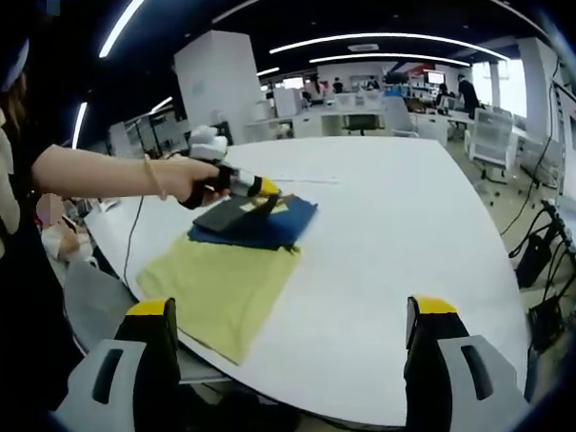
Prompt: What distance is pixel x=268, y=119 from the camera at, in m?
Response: approx. 2.58 meters

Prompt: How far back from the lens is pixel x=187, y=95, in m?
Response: approx. 2.80 meters

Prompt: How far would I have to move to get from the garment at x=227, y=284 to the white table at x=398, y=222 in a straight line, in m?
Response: approx. 0.38 meters

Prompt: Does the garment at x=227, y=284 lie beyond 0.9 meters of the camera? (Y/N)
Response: N

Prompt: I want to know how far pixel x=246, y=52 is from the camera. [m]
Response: approx. 2.73 meters

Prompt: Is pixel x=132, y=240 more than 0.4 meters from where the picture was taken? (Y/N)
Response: Y

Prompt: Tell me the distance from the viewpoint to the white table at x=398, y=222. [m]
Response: approx. 0.40 meters

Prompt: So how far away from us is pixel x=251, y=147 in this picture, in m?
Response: approx. 1.25 meters

